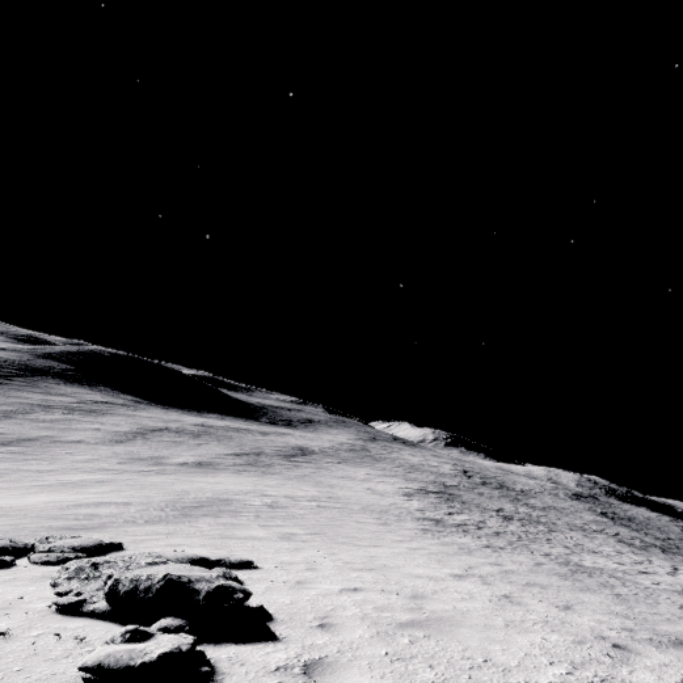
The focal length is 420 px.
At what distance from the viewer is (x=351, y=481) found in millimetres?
39885

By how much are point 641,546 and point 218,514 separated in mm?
40951

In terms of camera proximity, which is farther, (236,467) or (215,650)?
(236,467)

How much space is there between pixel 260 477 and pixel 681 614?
2946cm

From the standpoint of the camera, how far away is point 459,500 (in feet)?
135

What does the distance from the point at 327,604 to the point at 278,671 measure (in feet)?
8.62

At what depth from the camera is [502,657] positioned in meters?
4.58

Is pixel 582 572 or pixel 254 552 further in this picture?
pixel 582 572

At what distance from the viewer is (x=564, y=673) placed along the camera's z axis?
428cm

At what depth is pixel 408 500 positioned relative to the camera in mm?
34246

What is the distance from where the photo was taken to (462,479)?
6149 centimetres

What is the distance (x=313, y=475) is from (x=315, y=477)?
4.93ft

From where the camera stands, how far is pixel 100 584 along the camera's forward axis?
19.7 feet

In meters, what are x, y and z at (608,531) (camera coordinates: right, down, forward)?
(29.09, 21.00, 42.95)

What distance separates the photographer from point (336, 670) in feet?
12.8

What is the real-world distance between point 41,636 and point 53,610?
3.57 ft

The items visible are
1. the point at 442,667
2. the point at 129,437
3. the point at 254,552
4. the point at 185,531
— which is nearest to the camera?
the point at 442,667

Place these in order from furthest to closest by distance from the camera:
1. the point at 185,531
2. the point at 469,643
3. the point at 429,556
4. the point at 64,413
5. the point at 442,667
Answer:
the point at 64,413
the point at 185,531
the point at 429,556
the point at 469,643
the point at 442,667

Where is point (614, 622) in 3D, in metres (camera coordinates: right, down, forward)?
(4.81, 4.99, 6.85)

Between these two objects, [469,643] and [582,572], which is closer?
[469,643]

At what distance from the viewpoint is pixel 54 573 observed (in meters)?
6.80

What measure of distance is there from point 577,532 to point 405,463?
33006mm

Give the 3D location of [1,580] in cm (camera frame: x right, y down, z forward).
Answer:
(-554, 397, 687)
